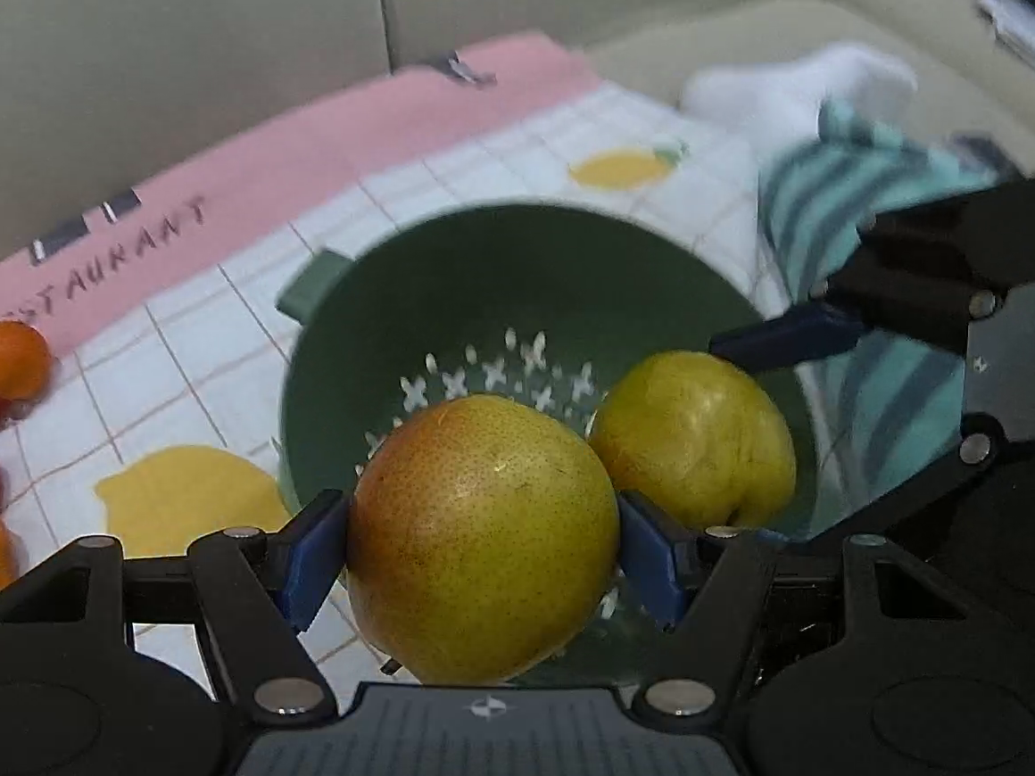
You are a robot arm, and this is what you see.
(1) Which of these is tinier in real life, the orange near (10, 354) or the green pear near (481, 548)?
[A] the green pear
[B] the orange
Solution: B
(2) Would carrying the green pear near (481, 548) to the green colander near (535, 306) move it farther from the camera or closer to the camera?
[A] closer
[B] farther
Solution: B
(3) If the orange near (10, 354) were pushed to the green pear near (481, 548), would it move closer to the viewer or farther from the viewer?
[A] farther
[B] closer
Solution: B
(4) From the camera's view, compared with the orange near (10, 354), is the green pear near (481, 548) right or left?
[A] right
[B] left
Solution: A
